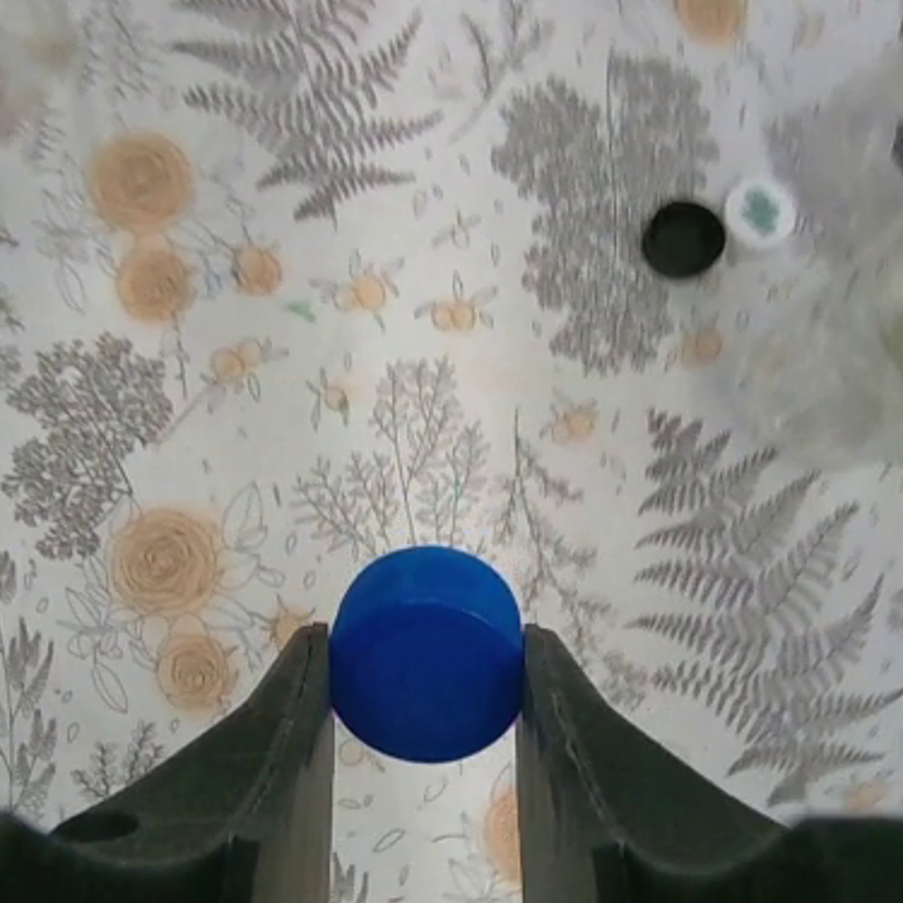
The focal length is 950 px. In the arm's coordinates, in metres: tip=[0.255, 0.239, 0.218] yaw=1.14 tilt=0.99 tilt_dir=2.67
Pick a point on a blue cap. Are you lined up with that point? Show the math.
Blue cap: at (427, 653)
Going straight down, the gripper lands at: (435, 647)
Error right in the picture ≈ -0.002 m
Error up in the picture ≈ -0.001 m
Picture right, in the arm's axes = (cos(yaw), sin(yaw)) = (cos(1.14), sin(1.14)) = (0.418, 0.909)
Picture up, in the arm's axes = (-sin(yaw), cos(yaw)) = (-0.909, 0.418)
Move = error right × picture right + error up × picture up = -0.002 × (0.418, 0.909) + (-0.001) × (-0.909, 0.418) = (0.000, -0.002) m
Target = tip + move = (0.255, 0.239) + (0.000, -0.002) = (0.255, 0.237) m
Length of the move = √(0.000² + (-0.002)²) = 0.002 m
Lined up (within 0.02 m)? 0.002 < 0.02, so yes
